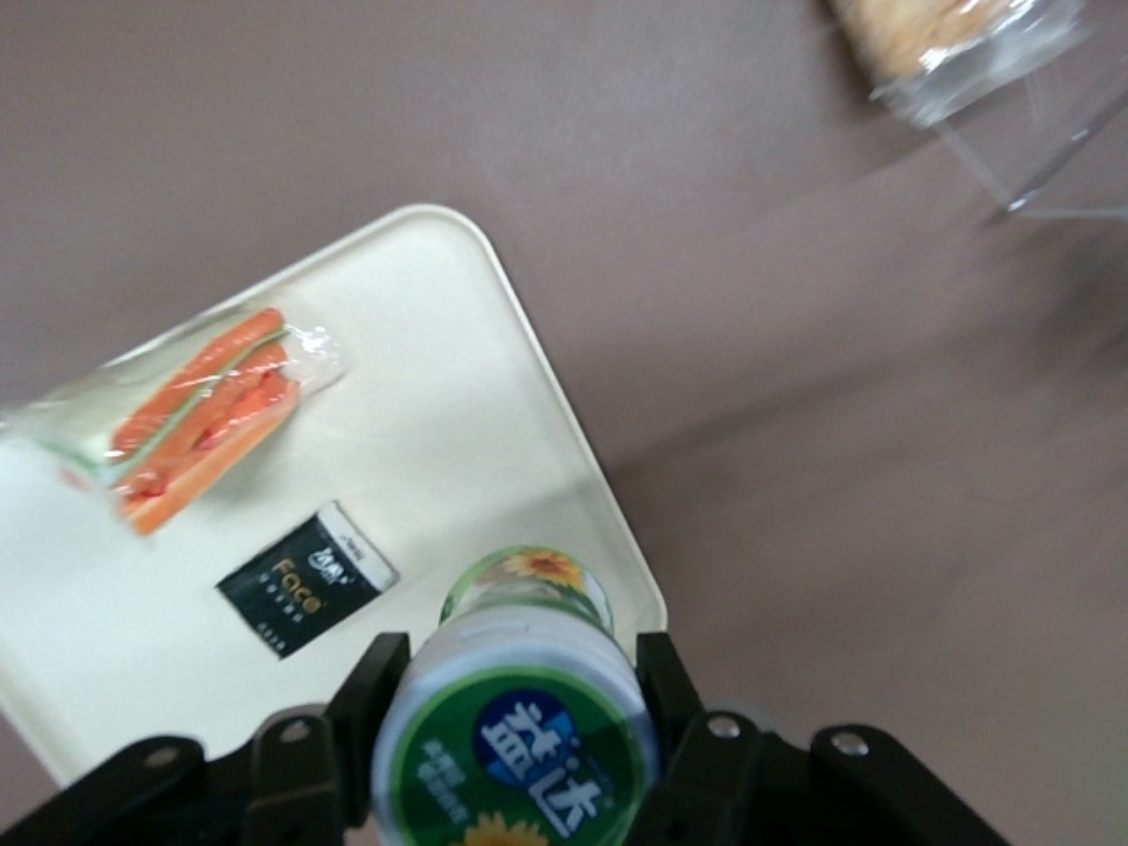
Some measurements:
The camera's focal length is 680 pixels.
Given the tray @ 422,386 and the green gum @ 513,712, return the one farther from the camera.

tray

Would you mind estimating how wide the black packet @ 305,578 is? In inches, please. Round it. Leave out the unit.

2

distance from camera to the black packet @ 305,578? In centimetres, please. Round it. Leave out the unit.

34

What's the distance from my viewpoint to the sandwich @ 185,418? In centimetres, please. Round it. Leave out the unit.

28

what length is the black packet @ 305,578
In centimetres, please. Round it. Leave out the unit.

7

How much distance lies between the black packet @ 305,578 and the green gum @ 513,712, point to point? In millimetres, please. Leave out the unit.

256

